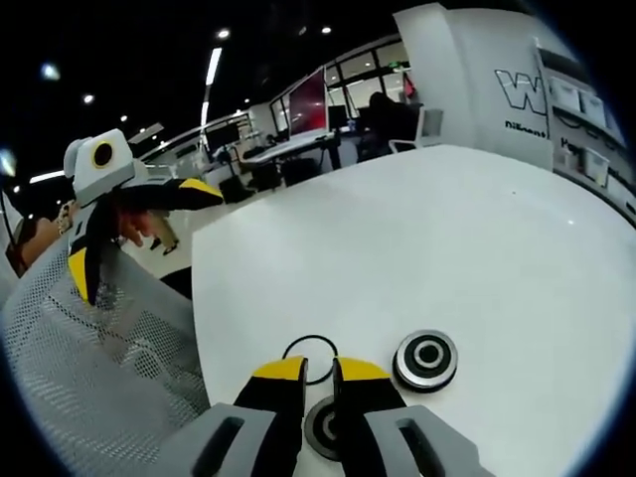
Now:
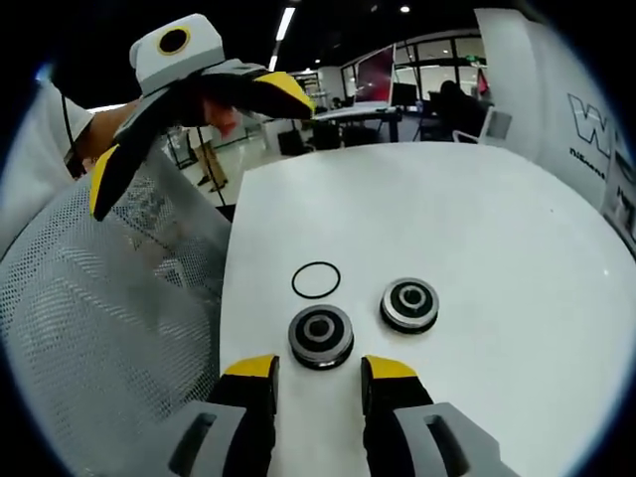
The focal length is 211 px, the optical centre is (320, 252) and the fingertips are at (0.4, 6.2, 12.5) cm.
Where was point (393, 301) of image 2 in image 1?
[407, 362]
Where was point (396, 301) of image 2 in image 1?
[411, 361]
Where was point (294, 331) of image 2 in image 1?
[311, 424]
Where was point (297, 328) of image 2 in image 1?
[314, 422]
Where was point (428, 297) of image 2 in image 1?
[446, 350]
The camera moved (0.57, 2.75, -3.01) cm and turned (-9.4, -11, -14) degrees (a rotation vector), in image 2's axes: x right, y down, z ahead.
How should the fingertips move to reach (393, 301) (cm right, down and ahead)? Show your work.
Match in image 1: (407, 362)
Lens distortion: too large to triangulate
Estimated depth ≈ 13.8 cm
Right of the camera ≈ 5.1 cm
Down from the camera ≈ 3.4 cm
Offset = (right, down, depth) - fingertips = (5.1, 3.4, 13.8) - (0.4, 6.2, 12.5) = (4.7, -2.8, 1.3) cm
Between the fingers? no
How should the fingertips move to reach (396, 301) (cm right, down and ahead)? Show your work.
Match in image 1: (411, 361)
Lens distortion: too large to triangulate
Estimated depth ≈ 13.8 cm
Right of the camera ≈ 5.3 cm
Down from the camera ≈ 3.4 cm
Offset = (right, down, depth) - fingertips = (5.3, 3.4, 13.8) - (0.4, 6.2, 12.5) = (4.9, -2.8, 1.3) cm
Between the fingers? no
